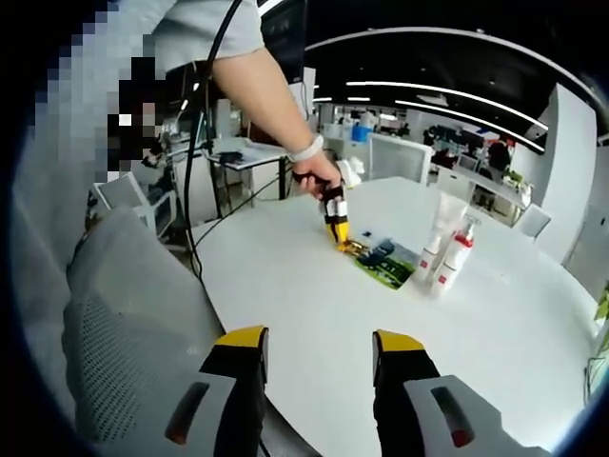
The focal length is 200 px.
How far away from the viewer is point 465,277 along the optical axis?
0.382m

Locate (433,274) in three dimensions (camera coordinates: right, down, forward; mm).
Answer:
(217, 67, 327)

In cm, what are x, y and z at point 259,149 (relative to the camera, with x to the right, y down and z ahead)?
(-26.6, -41.2, 83.4)

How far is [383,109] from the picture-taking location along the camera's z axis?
460.5 cm

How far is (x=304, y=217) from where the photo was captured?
57.6 centimetres

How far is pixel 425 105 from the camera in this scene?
159.20 inches

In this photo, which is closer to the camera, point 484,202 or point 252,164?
point 252,164

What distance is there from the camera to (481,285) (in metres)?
0.358

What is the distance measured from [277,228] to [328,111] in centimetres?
543.6

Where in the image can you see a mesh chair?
(125, 324)

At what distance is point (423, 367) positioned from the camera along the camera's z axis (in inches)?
2.58

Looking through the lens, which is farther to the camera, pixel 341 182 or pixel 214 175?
pixel 214 175

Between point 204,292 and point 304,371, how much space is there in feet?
0.768

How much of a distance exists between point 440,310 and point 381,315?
12.3 centimetres

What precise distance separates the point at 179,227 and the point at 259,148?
4.102 feet

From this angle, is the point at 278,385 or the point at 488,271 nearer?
the point at 278,385

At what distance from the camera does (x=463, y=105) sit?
327.6 cm

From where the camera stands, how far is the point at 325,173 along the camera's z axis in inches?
15.34
